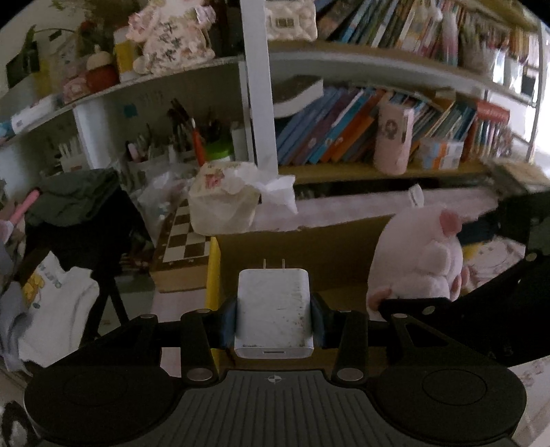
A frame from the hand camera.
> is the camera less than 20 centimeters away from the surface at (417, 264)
yes
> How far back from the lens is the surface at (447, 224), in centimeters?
14.7
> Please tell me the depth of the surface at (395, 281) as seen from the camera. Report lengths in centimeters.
15.5
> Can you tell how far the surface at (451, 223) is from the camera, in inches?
5.8
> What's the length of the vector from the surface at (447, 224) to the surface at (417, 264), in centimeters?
3.6
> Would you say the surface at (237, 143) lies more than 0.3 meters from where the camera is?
yes
